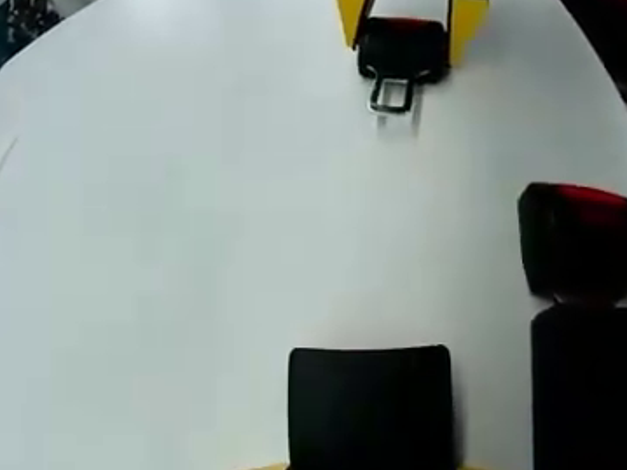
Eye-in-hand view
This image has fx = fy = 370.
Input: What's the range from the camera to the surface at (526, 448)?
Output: ~10.2 centimetres
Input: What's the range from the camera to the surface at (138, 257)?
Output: ~17.9 centimetres
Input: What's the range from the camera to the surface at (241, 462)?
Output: ~12.2 centimetres
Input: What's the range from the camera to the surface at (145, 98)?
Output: ~25.2 centimetres
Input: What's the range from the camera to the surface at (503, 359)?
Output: ~12.1 centimetres
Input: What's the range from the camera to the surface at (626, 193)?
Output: ~14.3 centimetres
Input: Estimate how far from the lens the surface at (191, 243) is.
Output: ~17.4 centimetres
